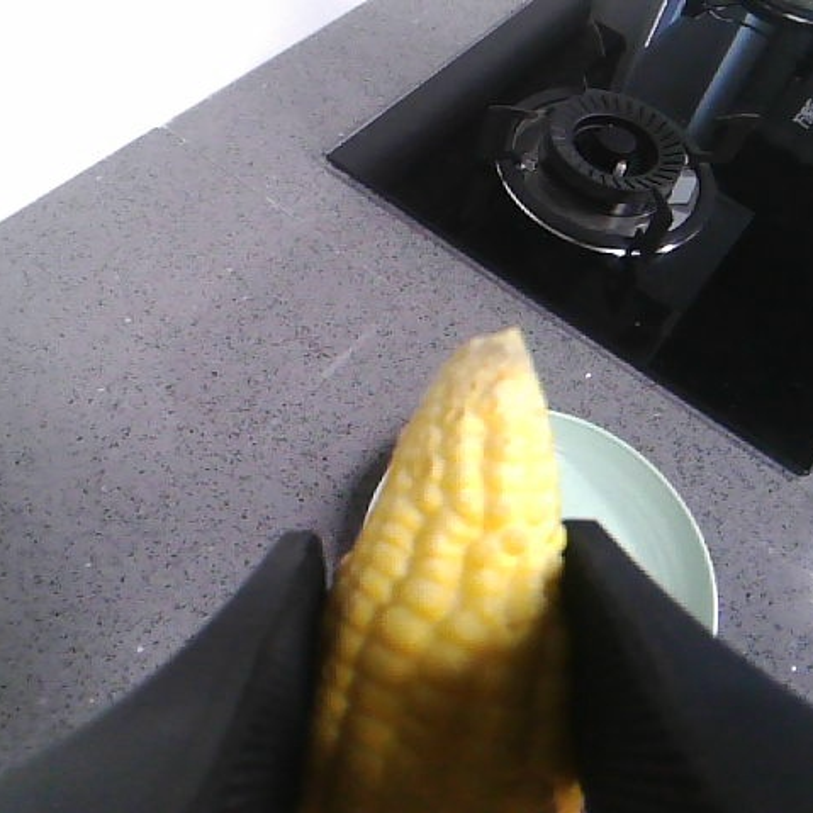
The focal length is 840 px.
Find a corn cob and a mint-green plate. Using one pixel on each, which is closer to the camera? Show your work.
Corn cob: pixel (440, 717), depth: about 9.9 cm
Mint-green plate: pixel (613, 487), depth: about 50.9 cm
Depths: 9.9 < 50.9
Closer to the camera: corn cob
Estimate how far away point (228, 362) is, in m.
0.525
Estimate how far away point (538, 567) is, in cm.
10.4
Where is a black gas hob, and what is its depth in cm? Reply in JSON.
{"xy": [712, 182], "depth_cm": 68.1}
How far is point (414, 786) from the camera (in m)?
0.099
